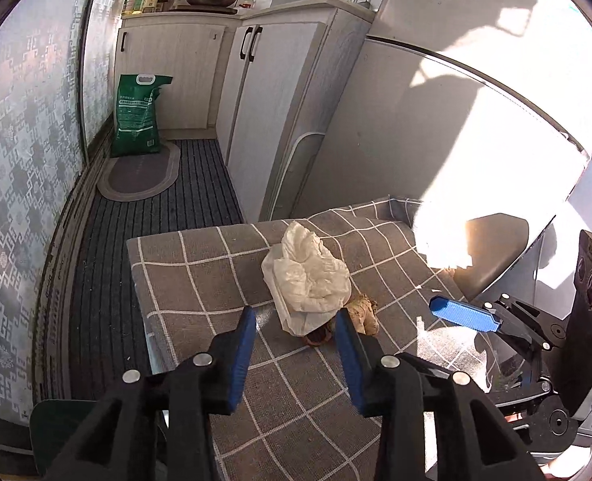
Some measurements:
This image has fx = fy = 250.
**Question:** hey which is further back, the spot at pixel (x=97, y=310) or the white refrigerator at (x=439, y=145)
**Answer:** The spot at pixel (x=97, y=310)

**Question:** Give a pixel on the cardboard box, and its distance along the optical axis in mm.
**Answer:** I can't find the cardboard box in this picture.

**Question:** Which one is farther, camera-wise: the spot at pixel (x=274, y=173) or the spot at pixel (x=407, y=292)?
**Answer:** The spot at pixel (x=274, y=173)

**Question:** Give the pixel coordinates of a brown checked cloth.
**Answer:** (x=201, y=274)

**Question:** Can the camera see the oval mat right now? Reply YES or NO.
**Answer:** YES

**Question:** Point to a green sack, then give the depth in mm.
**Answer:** (x=138, y=115), 884mm

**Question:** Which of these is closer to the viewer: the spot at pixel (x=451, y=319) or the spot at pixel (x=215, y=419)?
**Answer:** The spot at pixel (x=215, y=419)

